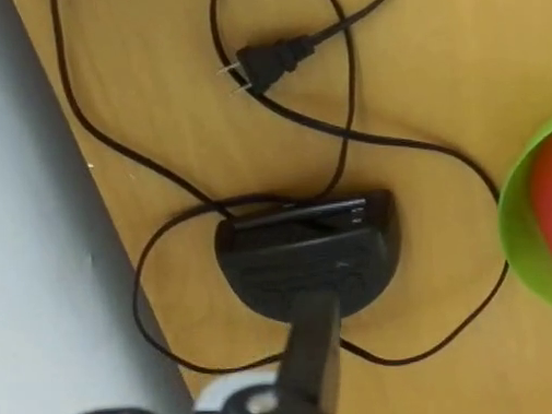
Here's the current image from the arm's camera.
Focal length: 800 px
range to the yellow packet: Not in the image
the surface at (46, 213) distance from viewpoint: 48.9 centimeters
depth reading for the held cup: Not in frame
